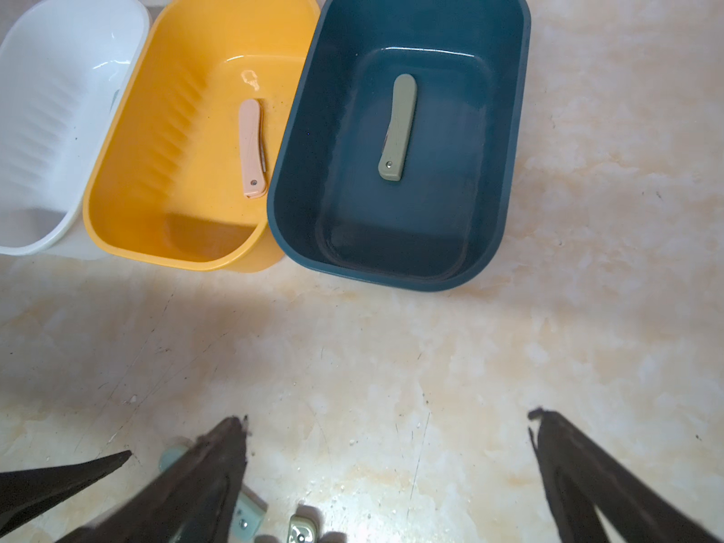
Looking at the point at (696,127) and the point at (226,121), what sits nearer the lens is the point at (696,127).
The scene depth at the point at (261,178) is 304 mm.
Out of the point at (143,115) and the point at (321,41), closest to the camera is the point at (321,41).
